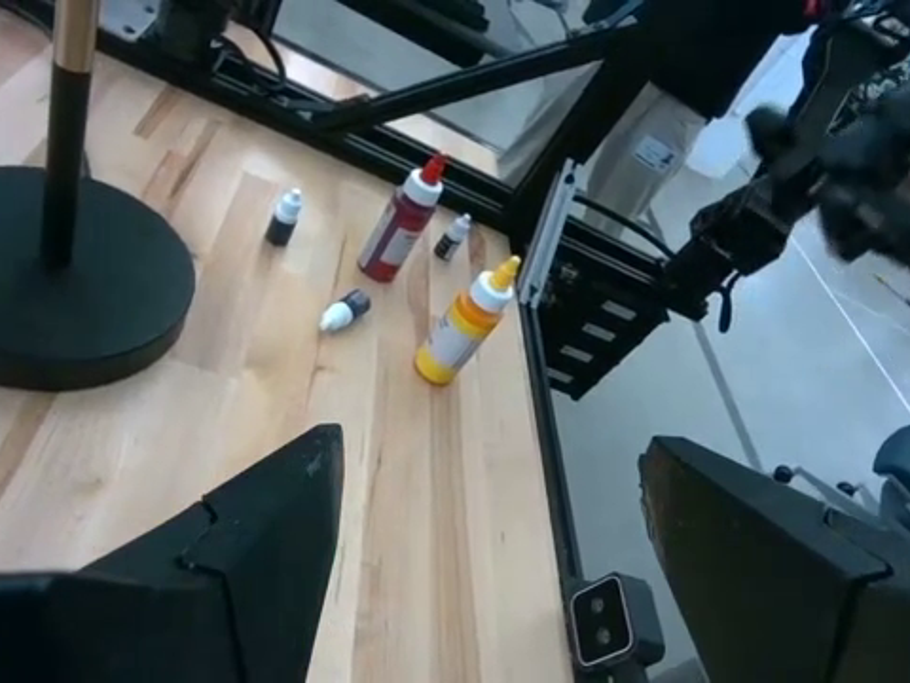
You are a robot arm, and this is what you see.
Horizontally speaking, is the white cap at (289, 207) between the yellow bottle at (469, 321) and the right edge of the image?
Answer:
no
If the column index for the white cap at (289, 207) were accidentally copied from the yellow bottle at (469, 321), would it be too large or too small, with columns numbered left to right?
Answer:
too large
